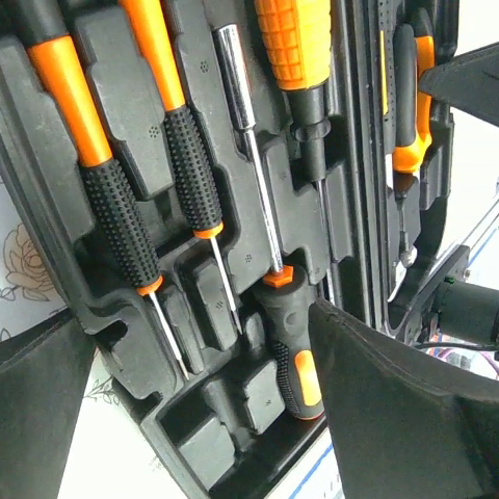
Query: To place a cup beside the fat orange handle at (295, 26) on the side away from the fat orange-handled driver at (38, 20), should it go left or right of the fat orange handle in the image?
Result: right
Query: In this photo, which edge of the fat orange handle faces toward the fat orange-handled driver: left or right?
Result: left
